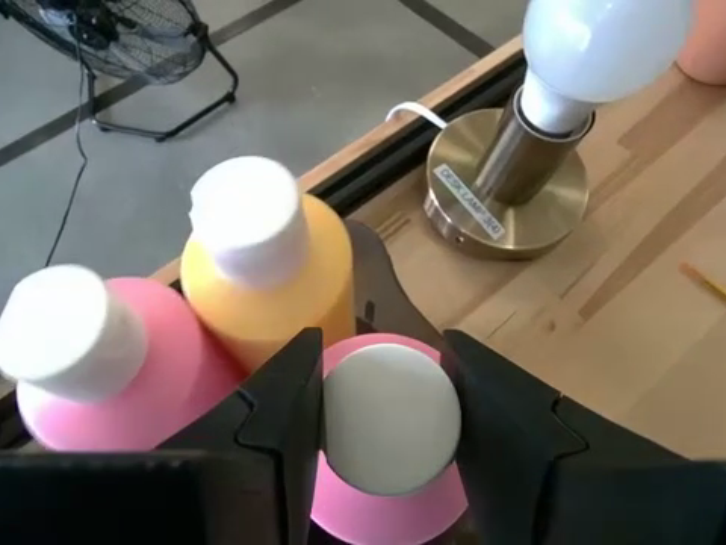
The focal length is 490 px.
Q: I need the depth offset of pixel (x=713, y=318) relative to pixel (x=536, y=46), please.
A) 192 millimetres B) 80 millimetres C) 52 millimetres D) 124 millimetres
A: B
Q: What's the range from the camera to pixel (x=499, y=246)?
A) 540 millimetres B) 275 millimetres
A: B
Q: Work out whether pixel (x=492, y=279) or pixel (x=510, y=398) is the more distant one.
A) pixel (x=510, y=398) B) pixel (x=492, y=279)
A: B
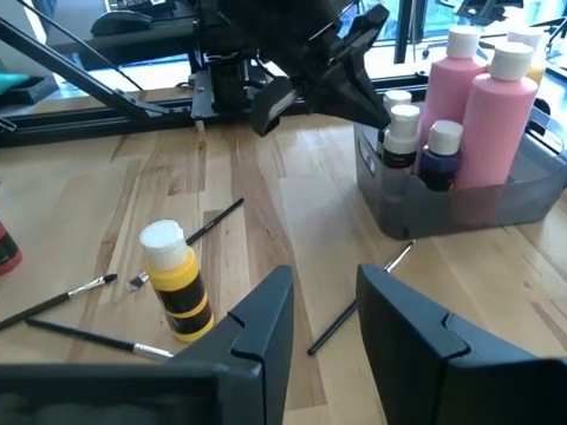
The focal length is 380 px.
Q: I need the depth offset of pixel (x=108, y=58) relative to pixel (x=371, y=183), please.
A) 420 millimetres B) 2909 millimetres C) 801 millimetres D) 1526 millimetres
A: A
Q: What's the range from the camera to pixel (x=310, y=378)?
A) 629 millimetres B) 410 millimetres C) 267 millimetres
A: C
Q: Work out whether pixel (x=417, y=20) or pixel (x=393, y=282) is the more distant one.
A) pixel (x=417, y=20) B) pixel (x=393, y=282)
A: A
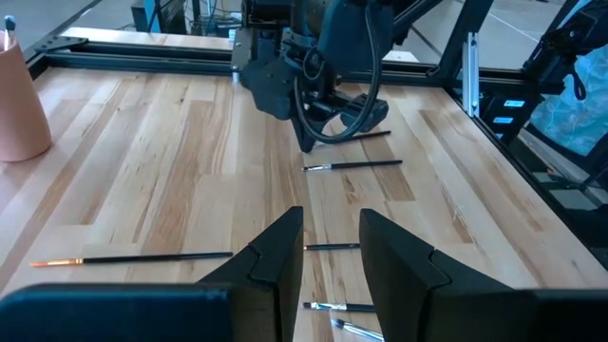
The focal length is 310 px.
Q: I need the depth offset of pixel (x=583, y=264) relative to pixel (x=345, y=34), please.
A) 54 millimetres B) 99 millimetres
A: B
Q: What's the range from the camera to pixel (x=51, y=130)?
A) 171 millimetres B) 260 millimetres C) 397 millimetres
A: C
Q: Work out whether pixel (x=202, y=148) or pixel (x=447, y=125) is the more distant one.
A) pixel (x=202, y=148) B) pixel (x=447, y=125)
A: B
